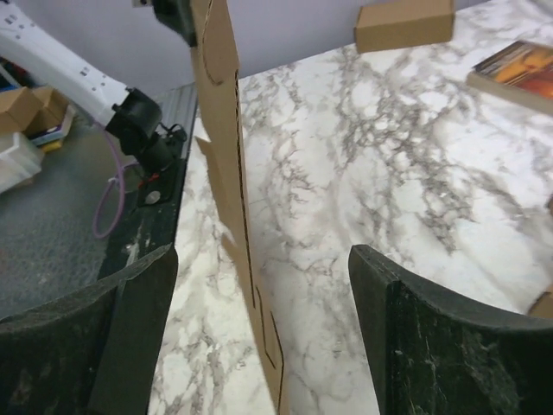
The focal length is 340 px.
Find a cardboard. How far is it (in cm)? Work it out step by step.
Pixel: (402, 23)
Edges: (354, 29), (454, 17)
Size in pixels = √((454 - 354)² + (29 - 17)²) = 101 px
Real size ≈ 18.0 cm
Distance from the camera = focal length · real size / size in pixels = 340 · 18.0 / 101 = 60.6 cm
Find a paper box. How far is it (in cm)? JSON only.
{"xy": [20, 105], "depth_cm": 73.5}
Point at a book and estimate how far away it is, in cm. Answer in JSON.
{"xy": [517, 75], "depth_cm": 51.3}
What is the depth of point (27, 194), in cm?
76.2
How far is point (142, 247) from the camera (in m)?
0.55
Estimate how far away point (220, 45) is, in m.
0.29
